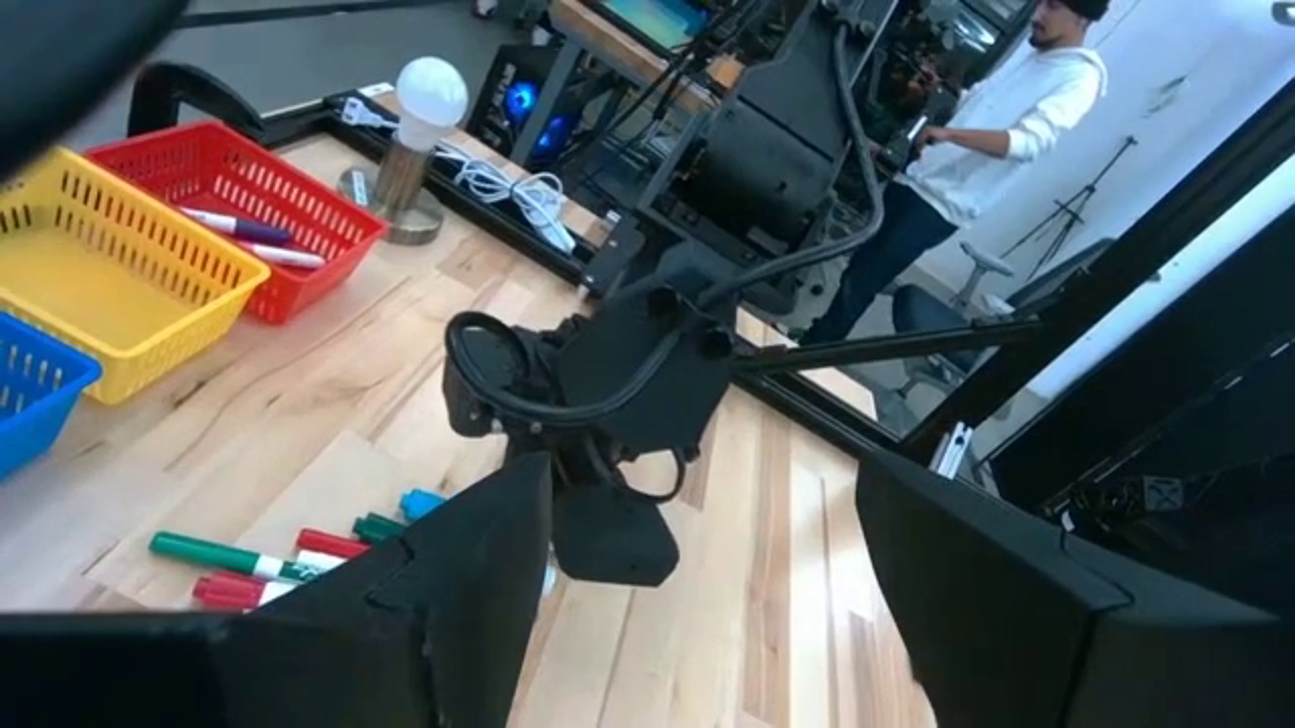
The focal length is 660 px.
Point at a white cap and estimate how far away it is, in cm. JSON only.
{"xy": [429, 83], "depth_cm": 53.9}
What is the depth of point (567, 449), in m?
0.33
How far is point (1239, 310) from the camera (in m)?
2.33
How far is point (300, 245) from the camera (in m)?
0.52
